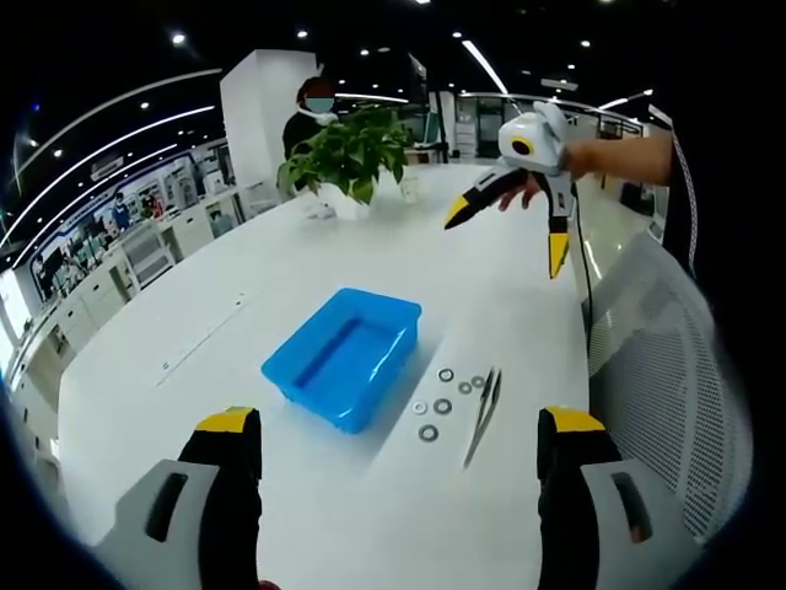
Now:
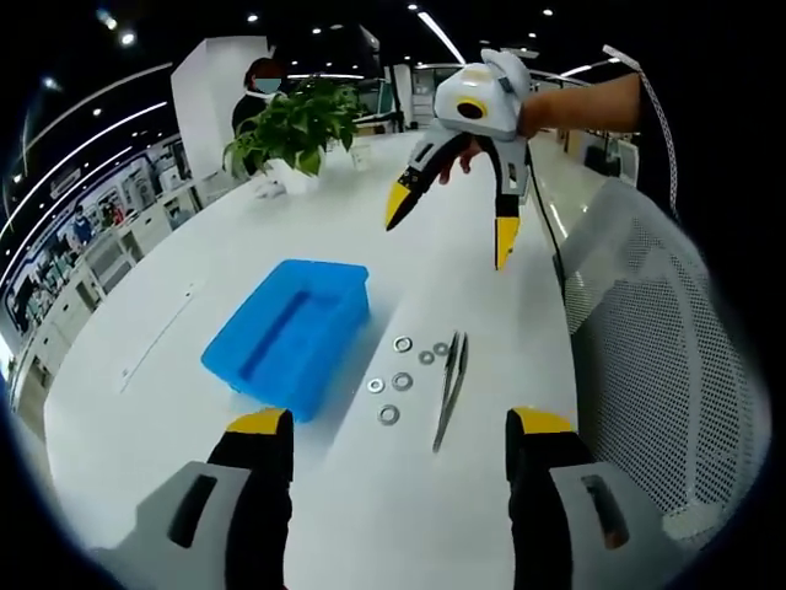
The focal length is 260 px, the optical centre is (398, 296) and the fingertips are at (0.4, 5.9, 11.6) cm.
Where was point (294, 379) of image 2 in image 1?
[346, 395]
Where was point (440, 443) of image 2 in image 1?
[470, 460]
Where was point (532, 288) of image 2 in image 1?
[563, 328]
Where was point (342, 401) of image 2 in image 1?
[389, 419]
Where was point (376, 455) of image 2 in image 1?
[415, 468]
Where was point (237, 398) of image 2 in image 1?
[289, 407]
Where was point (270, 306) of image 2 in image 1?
[327, 328]
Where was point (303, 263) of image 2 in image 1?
[360, 293]
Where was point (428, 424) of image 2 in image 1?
[461, 444]
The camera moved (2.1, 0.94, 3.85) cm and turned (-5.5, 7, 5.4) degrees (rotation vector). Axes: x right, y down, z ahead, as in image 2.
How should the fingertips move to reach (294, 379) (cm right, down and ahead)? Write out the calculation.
In image 1: (346, 395)
Lens distortion: too large to triangulate
Depth ~ 17.3 cm
Right of the camera ~ -7.6 cm
Down from the camera ~ 6.0 cm
Offset = (right, down, depth) - fingertips = (-7.6, 6.0, 17.3) - (0.4, 5.9, 11.6) = (-8.0, 0.1, 5.7) cm
Between the fingers? no
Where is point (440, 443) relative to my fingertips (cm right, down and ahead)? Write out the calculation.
In image 1: (470, 460)
Lens distortion: too large to triangulate
Depth ~ 18.0 cm
Right of the camera ~ 3.3 cm
Down from the camera ~ 11.6 cm
Offset = (right, down, depth) - fingertips = (3.3, 11.6, 18.0) - (0.4, 5.9, 11.6) = (2.9, 5.7, 6.4) cm
Between the fingers? no
